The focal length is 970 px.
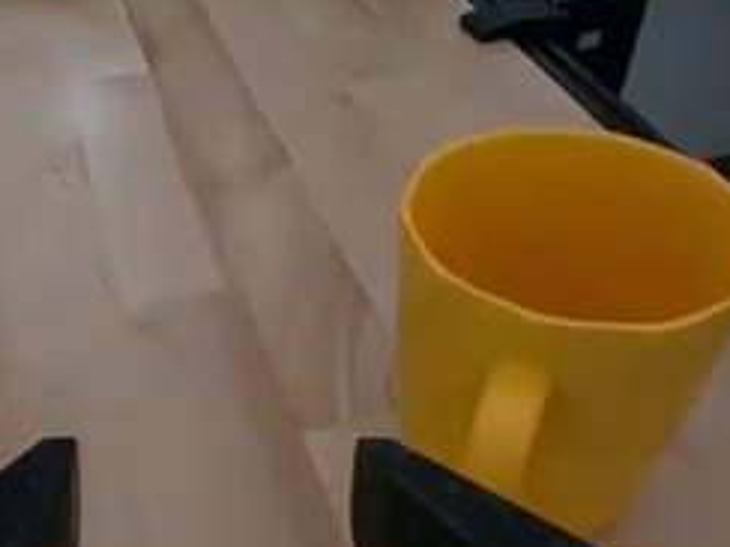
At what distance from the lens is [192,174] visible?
44.3 centimetres

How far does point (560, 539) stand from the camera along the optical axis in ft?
0.279

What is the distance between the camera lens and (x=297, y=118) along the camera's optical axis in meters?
0.486

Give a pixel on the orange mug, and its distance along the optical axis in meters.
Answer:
[578, 327], 0.231 meters

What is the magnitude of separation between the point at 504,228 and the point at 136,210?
0.180m

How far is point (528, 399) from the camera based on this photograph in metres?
0.233

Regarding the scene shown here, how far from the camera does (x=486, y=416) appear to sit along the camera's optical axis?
230 millimetres

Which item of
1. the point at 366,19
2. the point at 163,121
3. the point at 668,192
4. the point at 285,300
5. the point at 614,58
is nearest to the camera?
the point at 668,192

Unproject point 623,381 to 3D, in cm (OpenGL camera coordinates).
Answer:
(5.8, -2.5, -24.2)

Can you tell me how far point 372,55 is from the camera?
54.4 centimetres

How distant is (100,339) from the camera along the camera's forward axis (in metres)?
0.353

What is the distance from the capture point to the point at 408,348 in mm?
279

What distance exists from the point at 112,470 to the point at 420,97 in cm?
27.7

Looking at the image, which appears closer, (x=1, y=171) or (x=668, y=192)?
(x=668, y=192)

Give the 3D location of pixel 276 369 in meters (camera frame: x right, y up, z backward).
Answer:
(-0.032, -0.034, -0.349)

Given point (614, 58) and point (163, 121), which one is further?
point (614, 58)

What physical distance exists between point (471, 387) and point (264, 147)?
241 mm

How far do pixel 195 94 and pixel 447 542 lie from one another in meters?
0.443
